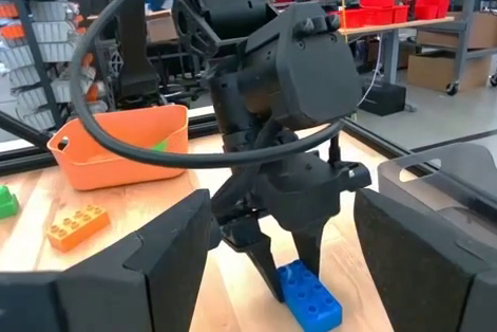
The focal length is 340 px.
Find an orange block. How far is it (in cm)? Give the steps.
Position in the image: (68, 233)
Endpoints: (71, 217), (85, 238)
Apparent size = sqrt((85 - 71)^2 + (238 - 217)^2) = 25 px
Real size ≈ 3.0 cm
Depth = focal length * real size / apparent size = 340 * 3.0 / 25 = 40.8 cm
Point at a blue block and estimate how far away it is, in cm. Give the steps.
Position in the image: (313, 306)
Endpoints: (290, 310), (323, 286)
Apparent size = sqrt((323 - 290)^2 + (310 - 286)^2) = 41 px
Real size ≈ 3.3 cm
Depth = focal length * real size / apparent size = 340 * 3.3 / 41 = 27.4 cm
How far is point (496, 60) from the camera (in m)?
3.31
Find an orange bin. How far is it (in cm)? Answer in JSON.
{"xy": [152, 127], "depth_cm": 57.7}
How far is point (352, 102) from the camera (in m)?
0.21
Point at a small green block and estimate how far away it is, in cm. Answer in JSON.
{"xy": [4, 210], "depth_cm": 46.3}
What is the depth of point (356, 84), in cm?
21.4
